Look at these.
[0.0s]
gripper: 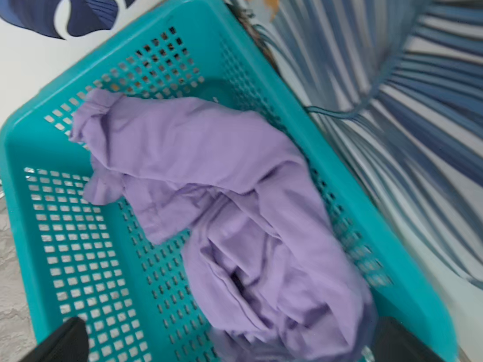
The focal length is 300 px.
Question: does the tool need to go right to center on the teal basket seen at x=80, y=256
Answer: nope

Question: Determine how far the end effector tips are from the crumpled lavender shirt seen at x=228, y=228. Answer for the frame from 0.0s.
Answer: 15.8 centimetres

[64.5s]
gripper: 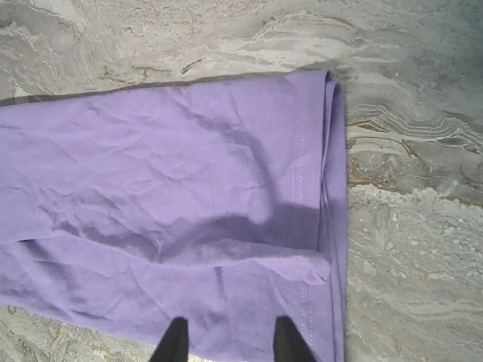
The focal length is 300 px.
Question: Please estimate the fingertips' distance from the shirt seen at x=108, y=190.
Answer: 24.7 centimetres

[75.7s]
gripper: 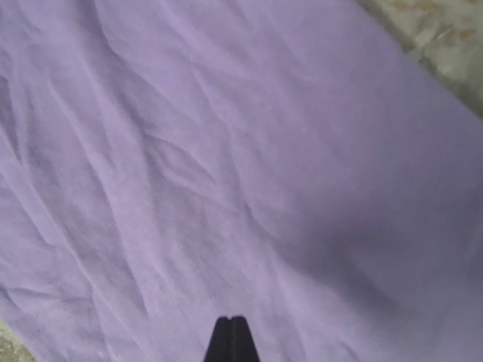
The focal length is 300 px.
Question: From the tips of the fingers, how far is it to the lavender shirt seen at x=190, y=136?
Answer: 7.7 centimetres

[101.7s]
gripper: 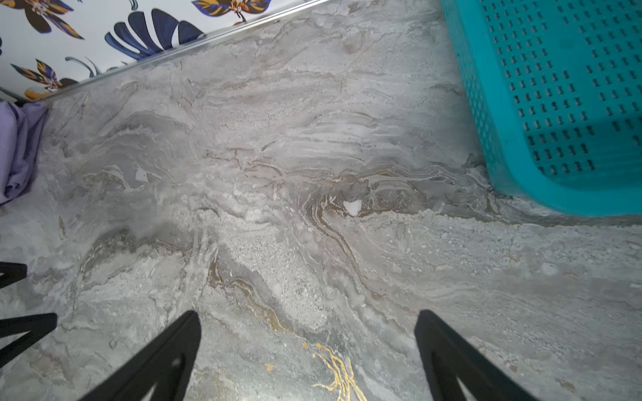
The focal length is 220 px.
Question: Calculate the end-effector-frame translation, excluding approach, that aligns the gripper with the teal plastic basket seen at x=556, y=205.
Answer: right 13.5 centimetres / up 2.9 centimetres

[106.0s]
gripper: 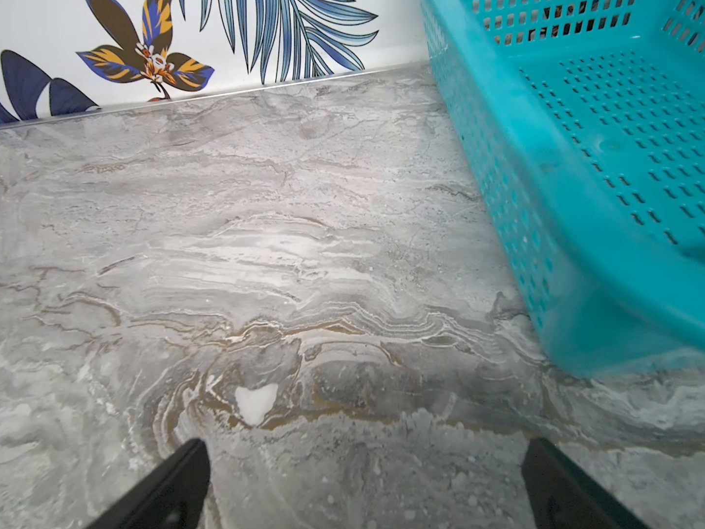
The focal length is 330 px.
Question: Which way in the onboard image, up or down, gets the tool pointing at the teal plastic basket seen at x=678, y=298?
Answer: up

